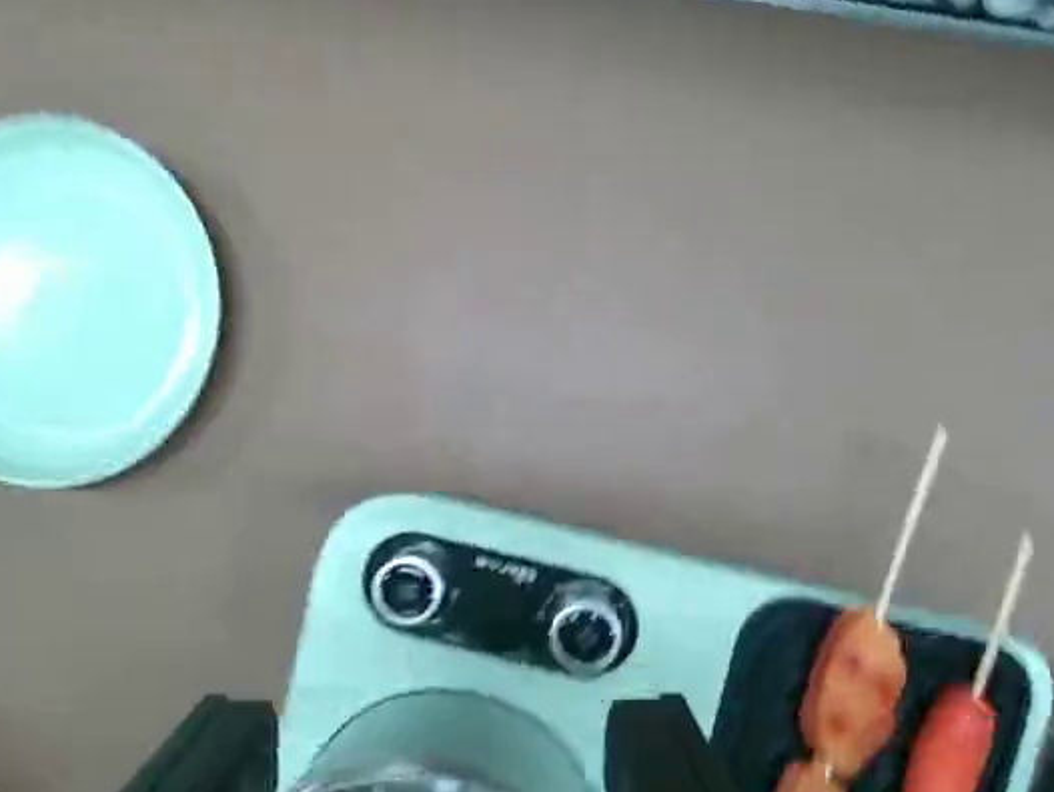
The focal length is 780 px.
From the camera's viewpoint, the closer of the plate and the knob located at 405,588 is the knob.
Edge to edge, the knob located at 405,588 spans 4 cm.
